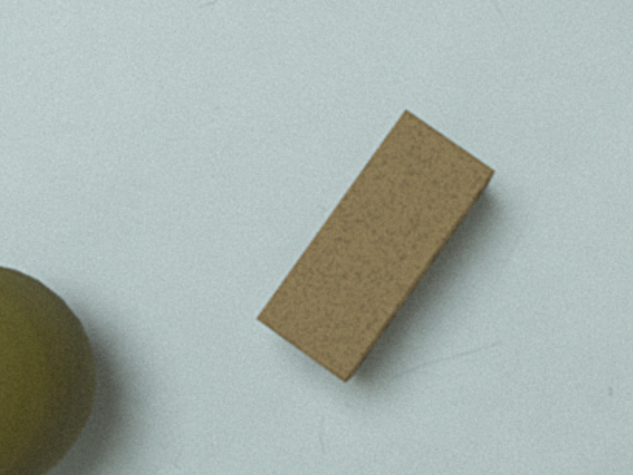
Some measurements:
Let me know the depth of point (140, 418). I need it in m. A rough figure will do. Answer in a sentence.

It's 0.29 m away.

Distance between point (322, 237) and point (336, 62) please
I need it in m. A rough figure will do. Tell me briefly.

Roughly 0.07 m in a straight line.

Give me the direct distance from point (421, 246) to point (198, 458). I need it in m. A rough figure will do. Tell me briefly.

~0.10 m

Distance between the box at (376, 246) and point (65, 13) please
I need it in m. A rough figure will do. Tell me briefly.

Approximately 0.13 m.

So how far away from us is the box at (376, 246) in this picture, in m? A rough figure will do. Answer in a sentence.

I'd say 0.26 m.

